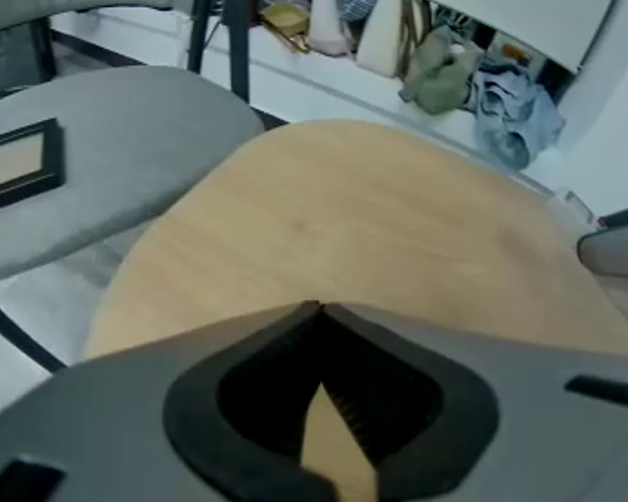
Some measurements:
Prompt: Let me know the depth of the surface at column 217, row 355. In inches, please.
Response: About 3.1 in.

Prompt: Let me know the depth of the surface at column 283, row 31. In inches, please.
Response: About 26.3 in.

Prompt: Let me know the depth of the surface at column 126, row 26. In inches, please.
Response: About 31.9 in.

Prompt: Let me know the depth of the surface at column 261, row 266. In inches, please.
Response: About 7.9 in.

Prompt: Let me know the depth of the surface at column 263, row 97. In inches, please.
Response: About 33.7 in.

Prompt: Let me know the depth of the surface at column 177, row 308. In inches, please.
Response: About 6.7 in.

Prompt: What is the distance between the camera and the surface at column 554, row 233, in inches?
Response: It's 11.7 in away.

